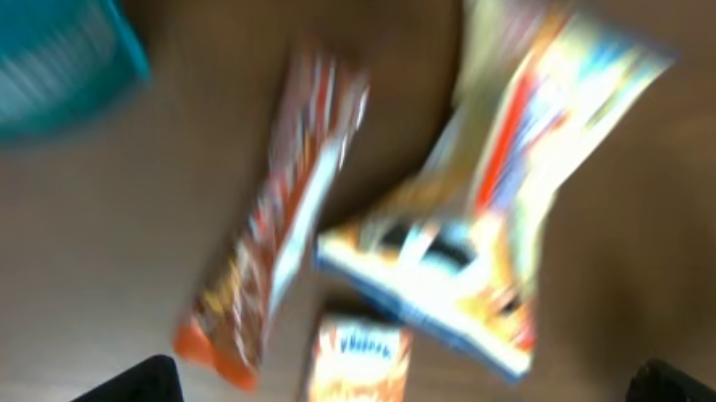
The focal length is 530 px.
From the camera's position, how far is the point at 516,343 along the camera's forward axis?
11.00 inches

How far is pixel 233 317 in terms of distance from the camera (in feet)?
0.904

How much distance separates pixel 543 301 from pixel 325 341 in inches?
5.84

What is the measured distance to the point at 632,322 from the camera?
1.142ft

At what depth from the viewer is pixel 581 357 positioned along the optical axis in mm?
337

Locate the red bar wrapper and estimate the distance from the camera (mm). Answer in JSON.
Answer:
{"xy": [277, 220], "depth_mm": 274}

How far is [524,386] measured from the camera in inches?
12.80

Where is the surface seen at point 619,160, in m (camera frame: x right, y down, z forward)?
(0.180, -0.028, 0.347)

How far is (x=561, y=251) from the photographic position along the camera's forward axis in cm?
33.3

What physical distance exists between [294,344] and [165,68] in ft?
0.521

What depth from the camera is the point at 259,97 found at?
0.286 m

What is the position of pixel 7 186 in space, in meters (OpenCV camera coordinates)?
(-0.162, -0.007, 0.256)

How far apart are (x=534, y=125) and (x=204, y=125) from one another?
16.8cm

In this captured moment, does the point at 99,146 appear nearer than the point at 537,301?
Yes

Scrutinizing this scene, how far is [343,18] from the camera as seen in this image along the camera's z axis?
29.8 cm

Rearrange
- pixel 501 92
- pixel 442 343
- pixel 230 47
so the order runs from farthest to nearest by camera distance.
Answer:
pixel 442 343 → pixel 230 47 → pixel 501 92

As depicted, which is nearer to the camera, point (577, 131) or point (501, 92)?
point (501, 92)

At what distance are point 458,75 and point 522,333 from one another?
15.6 centimetres
